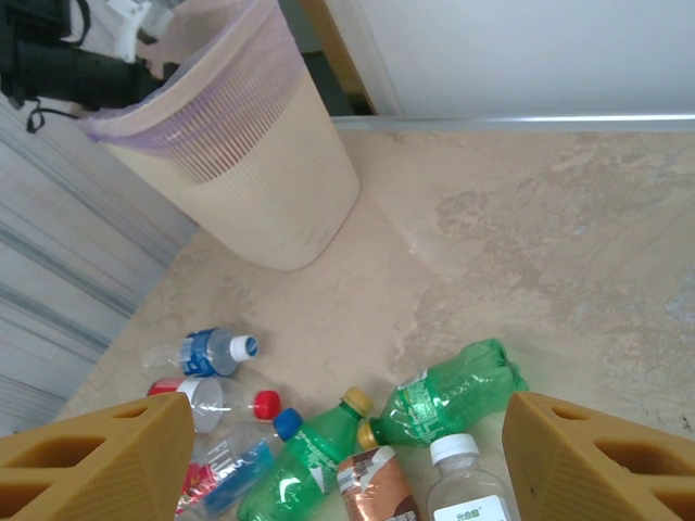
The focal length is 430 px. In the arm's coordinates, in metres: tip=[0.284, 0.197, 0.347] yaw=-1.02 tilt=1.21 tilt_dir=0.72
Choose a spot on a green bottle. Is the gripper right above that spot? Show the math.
Green bottle: at (447, 398)
Going straight down, the gripper lands: below the picture
Offset right in the picture ≈ -0.032 m
Offset up in the picture ≈ 0.111 m
Picture right, in the arm's axes = (cos(yaw), sin(yaw)) = (cos(-1.02), sin(-1.02)) = (0.523, -0.852)
Picture up, in the arm's axes = (-sin(yaw), cos(yaw)) = (0.852, 0.523)
Move = offset right · picture right + offset up · picture up = -0.032 · (0.523, -0.852) + 0.111 · (0.852, 0.523) = (0.078, 0.085) m
New position = tip + move = (0.284, 0.197) + (0.078, 0.085) = (0.362, 0.282) m
Length of the move = √(0.078² + 0.085²) = 0.115 m
Lined up (within 0.02 m)? 0.115 ≥ 0.02, so no
